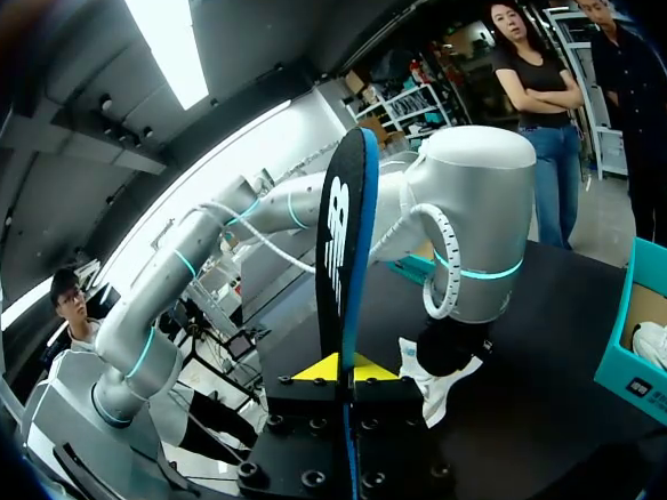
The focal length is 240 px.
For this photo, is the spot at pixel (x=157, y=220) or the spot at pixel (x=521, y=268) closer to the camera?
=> the spot at pixel (x=521, y=268)
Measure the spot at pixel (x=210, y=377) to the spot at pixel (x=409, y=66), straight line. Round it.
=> 498 cm
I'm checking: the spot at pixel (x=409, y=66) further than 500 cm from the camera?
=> no
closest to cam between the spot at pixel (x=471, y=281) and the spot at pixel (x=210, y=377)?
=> the spot at pixel (x=471, y=281)
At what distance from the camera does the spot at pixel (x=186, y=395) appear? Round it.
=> 93 cm
